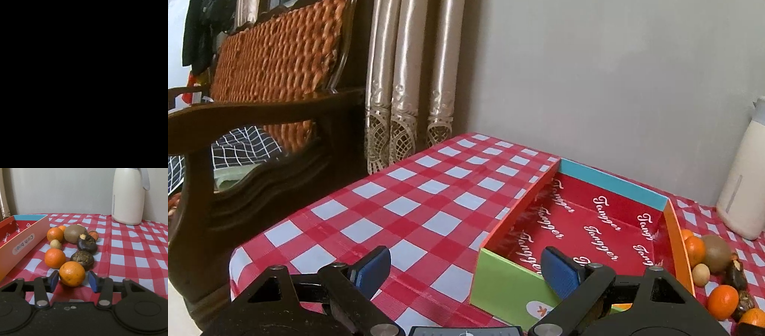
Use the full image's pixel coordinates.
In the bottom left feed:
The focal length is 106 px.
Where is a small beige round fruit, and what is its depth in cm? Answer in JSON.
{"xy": [56, 244], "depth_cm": 22.7}
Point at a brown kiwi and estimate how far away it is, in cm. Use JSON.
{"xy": [75, 233], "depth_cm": 24.1}
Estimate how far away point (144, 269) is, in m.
0.170
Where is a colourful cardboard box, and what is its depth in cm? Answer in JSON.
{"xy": [9, 253], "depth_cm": 18.4}
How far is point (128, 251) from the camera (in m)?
0.222
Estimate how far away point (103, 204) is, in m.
0.457
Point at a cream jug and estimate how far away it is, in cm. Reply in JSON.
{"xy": [128, 198], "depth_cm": 29.3}
